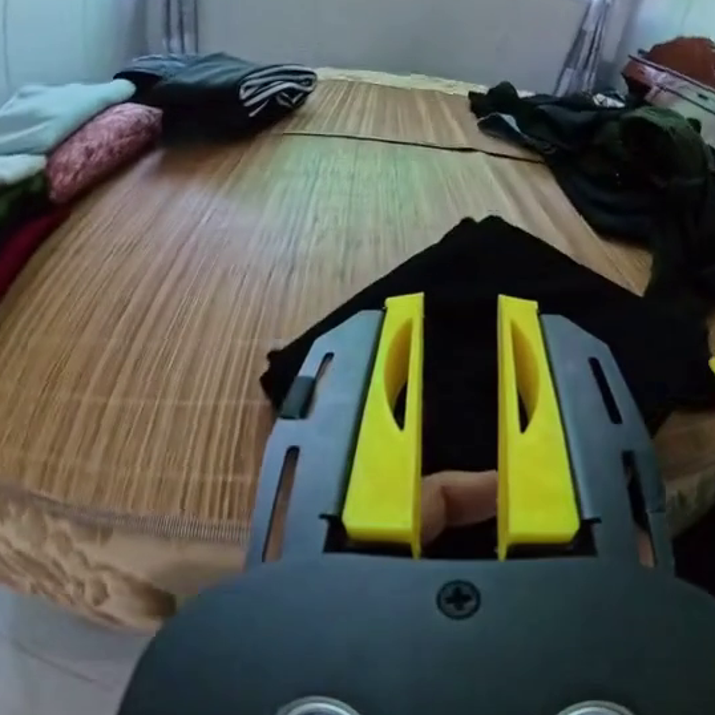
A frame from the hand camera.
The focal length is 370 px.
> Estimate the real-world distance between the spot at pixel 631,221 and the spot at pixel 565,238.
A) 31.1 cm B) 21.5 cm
B)
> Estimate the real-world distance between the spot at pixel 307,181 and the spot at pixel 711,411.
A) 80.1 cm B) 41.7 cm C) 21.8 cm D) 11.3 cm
A)
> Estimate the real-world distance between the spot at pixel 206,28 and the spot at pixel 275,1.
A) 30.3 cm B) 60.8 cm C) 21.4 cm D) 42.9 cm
B)
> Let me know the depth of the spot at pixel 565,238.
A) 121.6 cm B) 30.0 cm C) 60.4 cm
C)
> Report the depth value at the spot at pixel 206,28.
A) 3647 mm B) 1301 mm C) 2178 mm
C)
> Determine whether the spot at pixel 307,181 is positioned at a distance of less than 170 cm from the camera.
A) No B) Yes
B)
